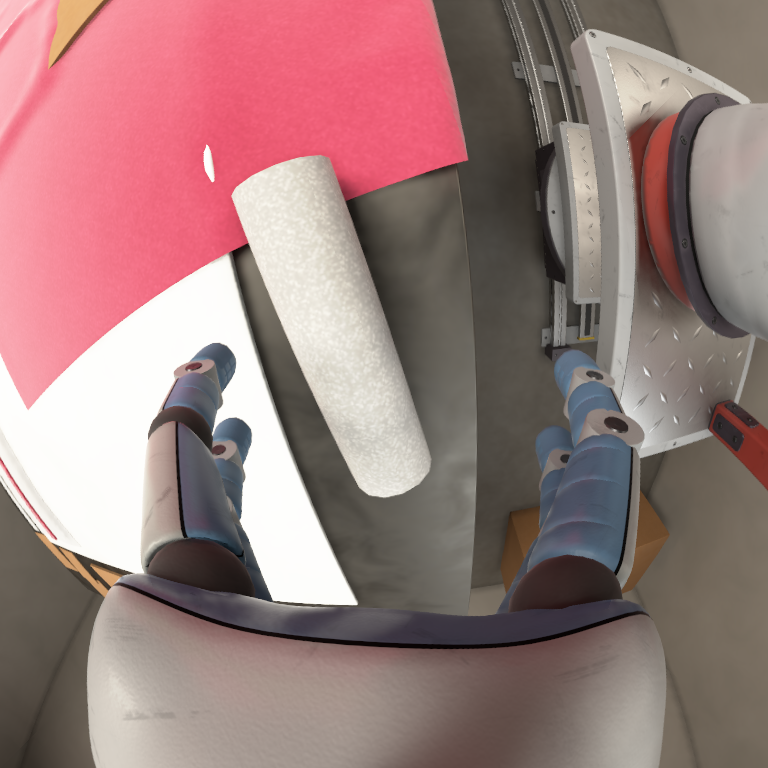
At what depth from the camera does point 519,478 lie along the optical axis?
1.207 meters

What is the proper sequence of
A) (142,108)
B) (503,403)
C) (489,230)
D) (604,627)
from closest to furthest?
(604,627), (142,108), (489,230), (503,403)

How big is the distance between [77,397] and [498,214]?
969mm

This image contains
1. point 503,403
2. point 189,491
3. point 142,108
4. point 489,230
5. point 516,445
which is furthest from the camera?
point 516,445

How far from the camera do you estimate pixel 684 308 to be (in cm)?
17.6

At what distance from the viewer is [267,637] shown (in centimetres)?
2.6

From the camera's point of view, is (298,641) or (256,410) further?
(256,410)

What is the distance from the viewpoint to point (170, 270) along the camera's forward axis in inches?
7.45

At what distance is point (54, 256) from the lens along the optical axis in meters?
0.177

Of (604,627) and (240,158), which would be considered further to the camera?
(240,158)

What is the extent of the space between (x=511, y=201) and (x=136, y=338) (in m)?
0.913

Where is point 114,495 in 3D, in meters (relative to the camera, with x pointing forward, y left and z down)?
(0.309, 0.344, 0.142)

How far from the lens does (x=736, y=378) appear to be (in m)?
0.197

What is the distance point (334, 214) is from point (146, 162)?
16.0cm

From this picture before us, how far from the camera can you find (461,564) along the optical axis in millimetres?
333

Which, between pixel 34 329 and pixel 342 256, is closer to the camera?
pixel 342 256

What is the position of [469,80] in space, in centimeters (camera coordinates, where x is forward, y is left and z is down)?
(61.6, -23.3, -82.8)

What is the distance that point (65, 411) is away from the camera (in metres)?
0.254

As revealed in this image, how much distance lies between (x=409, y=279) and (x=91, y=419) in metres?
0.348

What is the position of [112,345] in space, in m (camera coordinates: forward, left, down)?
(0.217, 0.233, -0.033)

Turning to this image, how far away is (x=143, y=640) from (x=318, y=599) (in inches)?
17.28

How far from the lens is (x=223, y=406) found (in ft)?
0.782

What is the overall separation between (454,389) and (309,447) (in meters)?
0.124
